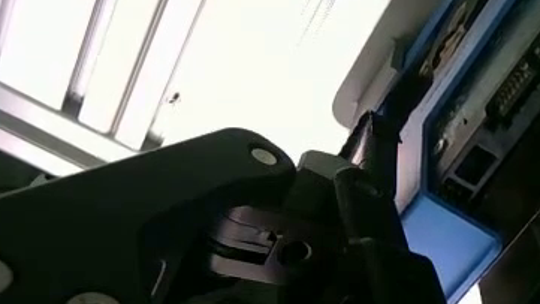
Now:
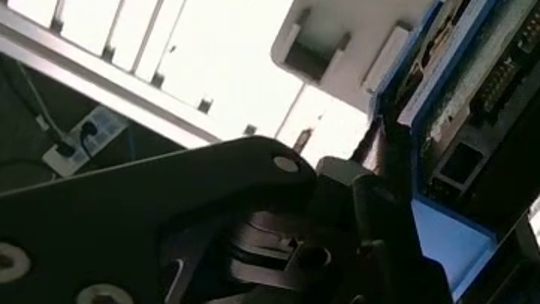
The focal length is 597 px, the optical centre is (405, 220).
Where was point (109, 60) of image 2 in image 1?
[75, 116]
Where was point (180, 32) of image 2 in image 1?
[184, 73]
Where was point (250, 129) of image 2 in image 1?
hidden
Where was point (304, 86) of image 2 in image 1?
hidden
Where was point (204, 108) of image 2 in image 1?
hidden
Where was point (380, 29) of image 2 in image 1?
hidden
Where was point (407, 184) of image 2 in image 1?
moved
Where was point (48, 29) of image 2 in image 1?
out of view
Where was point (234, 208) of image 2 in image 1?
on the gripper
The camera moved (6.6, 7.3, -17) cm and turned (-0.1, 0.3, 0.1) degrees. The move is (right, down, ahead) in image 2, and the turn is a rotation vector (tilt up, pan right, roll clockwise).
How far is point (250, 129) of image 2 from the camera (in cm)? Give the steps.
Match in image 1: hidden, so can't triangulate
Depth by eye ~ 48.5 cm
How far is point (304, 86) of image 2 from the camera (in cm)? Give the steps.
Match in image 1: hidden, so can't triangulate
Depth by eye ~ 46.4 cm
